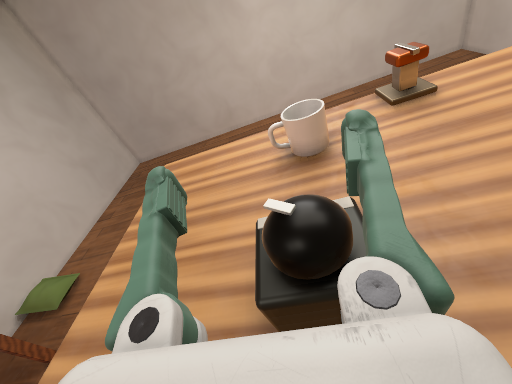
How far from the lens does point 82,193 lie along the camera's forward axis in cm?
245.0

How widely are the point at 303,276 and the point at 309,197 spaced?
64 mm

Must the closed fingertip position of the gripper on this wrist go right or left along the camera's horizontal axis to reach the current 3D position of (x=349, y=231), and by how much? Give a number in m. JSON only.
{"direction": "right", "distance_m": 0.072}

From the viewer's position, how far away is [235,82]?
2675 millimetres

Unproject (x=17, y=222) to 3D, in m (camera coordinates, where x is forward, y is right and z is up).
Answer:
(1.854, -2.025, -0.259)

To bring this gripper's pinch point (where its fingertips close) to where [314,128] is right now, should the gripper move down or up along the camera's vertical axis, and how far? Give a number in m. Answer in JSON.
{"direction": "up", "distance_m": 0.097}

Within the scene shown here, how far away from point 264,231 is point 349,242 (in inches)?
2.66

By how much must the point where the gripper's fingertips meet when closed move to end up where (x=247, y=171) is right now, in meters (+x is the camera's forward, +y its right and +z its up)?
(0.352, -0.019, 0.026)

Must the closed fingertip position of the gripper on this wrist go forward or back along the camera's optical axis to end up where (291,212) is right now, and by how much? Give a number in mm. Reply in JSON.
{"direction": "forward", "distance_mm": 40}

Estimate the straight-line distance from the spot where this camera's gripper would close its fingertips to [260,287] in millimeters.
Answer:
114

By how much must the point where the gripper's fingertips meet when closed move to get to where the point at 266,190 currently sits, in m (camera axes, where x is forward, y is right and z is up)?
(0.280, 0.020, -0.017)

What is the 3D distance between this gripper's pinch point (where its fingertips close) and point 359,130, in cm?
5.9

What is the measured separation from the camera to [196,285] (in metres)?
0.31

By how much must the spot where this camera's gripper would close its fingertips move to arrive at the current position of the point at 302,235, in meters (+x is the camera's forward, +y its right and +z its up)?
(0.027, 0.035, -0.052)

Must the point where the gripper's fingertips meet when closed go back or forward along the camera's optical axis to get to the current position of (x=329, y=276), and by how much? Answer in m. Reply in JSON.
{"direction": "forward", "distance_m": 0.038}

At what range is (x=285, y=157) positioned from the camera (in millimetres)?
474

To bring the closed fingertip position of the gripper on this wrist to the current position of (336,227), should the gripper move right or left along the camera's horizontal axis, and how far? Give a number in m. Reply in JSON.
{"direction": "right", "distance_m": 0.060}

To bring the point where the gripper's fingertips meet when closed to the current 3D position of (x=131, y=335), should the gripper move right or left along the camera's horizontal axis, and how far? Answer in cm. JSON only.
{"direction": "left", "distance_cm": 3.4}

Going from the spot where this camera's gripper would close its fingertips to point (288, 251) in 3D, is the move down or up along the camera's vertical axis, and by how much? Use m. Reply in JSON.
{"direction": "down", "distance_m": 0.064}

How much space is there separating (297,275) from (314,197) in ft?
0.21
